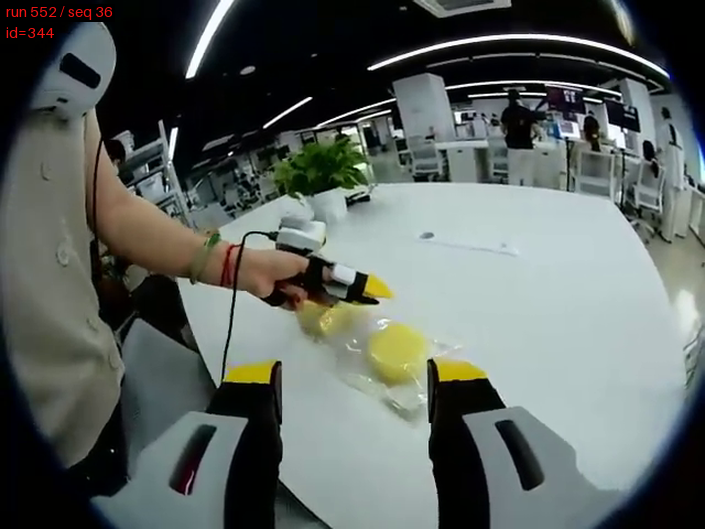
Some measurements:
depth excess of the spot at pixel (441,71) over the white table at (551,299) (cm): 362.8
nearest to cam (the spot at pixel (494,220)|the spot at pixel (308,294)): spot at pixel (308,294)
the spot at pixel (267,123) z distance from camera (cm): 504.0
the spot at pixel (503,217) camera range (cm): 58.9
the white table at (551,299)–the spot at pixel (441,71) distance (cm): 614.9
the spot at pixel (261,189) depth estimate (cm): 560.9
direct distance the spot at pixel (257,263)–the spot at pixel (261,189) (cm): 610.4
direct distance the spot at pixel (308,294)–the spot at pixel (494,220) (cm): 56.3
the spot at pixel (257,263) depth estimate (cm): 28.4
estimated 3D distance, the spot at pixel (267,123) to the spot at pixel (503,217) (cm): 625.4
